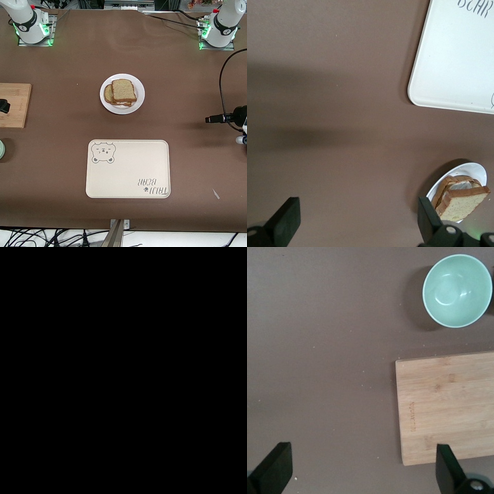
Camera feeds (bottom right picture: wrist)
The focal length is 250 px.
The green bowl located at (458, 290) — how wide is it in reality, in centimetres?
11.7
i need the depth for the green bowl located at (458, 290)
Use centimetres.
44.9
